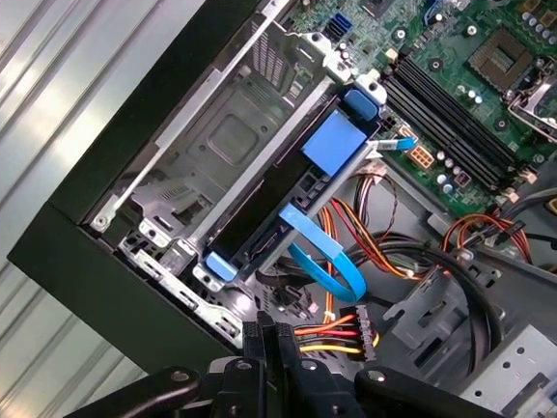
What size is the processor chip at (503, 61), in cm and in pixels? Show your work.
True size ≈ 4.1 cm
Endpoints: (483, 43), (520, 77)
Size in pixels = √((520 − 483)² + (77 − 43)²) = 50 px
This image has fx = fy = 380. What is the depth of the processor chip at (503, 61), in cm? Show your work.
Distance from the camera = focal length × true size ÷ size in pixels = 380 × 4.1 ÷ 50 = 31.2 cm
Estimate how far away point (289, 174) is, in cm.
19.1
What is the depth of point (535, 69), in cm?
31.3
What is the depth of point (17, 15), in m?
0.34
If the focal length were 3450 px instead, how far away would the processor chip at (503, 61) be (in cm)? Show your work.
Distance from the camera = focal length × true size ÷ size in pixels = 3450 × 4.1 ÷ 50 = 282.9 cm
